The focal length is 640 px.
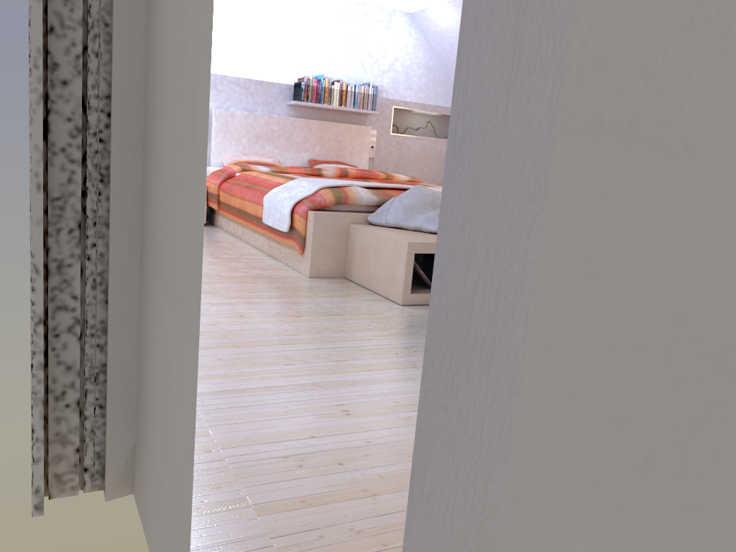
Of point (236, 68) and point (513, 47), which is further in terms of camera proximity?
point (236, 68)

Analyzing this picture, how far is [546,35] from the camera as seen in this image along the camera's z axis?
0.73 meters

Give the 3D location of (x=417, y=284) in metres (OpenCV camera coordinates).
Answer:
(0.26, 0.05, 3.26)

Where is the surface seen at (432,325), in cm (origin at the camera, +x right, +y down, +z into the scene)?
(9, 7, 94)

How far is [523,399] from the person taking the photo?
2.54 feet

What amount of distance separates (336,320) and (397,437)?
1104mm

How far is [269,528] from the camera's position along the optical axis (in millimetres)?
1144

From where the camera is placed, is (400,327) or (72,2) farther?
(400,327)

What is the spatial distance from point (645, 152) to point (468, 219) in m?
0.23

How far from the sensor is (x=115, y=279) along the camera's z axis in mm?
1130

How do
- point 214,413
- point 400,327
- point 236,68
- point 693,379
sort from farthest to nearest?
1. point 236,68
2. point 400,327
3. point 214,413
4. point 693,379

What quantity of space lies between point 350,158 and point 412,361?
4.70 meters

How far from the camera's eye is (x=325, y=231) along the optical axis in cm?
345

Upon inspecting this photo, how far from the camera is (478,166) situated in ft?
2.75

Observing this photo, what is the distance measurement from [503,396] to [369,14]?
637cm

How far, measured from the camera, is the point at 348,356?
85.4 inches

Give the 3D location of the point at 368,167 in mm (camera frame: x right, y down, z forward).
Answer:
(4, -1162, 6847)

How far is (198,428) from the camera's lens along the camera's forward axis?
152 centimetres

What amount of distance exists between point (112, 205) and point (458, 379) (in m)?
0.66

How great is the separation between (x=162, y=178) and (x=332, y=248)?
8.41 feet

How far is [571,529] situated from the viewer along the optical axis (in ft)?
2.83

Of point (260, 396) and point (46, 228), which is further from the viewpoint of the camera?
point (260, 396)

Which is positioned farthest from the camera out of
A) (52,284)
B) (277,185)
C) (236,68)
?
(236,68)
